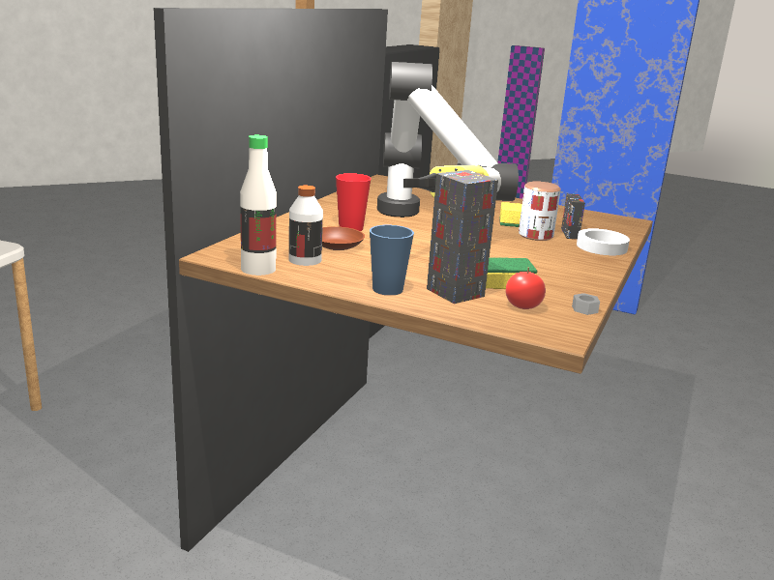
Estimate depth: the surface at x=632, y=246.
Approximately 5.2 ft

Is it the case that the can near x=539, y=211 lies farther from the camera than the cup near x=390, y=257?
Yes

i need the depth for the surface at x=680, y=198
Approximately 15.5 ft

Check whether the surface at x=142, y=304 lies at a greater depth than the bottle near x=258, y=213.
Yes

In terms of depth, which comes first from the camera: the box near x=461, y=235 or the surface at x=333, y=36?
The box near x=461, y=235

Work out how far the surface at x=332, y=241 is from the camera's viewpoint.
Approximately 4.9 ft

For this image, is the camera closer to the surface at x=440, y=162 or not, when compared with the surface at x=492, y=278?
No

